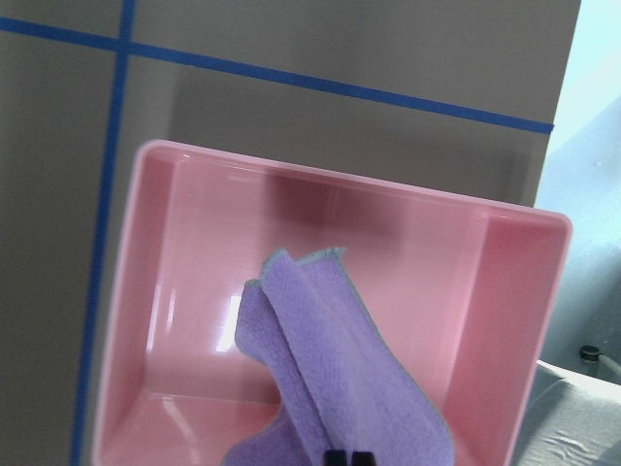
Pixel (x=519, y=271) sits 39.6 centimetres from the camera.
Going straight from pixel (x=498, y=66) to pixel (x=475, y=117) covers 5.1 centimetres.
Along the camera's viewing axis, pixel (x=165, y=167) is 35.5 centimetres out.
